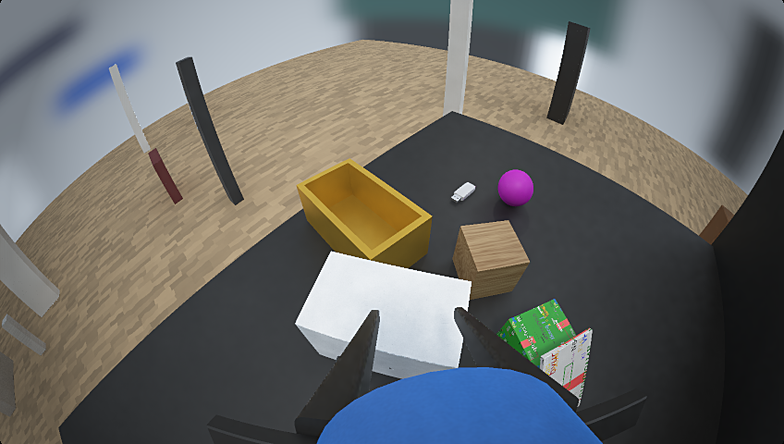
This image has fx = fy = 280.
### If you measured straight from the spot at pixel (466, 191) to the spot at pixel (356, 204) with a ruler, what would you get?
17.1 cm

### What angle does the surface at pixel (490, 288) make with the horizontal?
90°

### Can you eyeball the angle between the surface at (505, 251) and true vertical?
90°

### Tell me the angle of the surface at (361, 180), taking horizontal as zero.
90°

